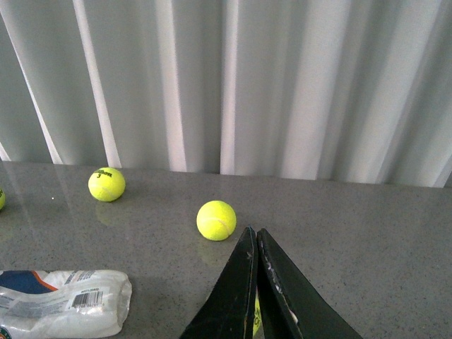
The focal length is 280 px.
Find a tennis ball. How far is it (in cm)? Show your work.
Location: (107, 183)
Edges: (106, 167), (106, 201)
Size in the image = 201 − 167 = 34 px
Real size ≈ 6.7 cm
Depth = focal length × real size / size in the image = 280 × 6.7 / 34 = 55.2 cm
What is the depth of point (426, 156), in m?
0.661
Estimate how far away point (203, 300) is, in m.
0.389
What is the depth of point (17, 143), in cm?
69.2
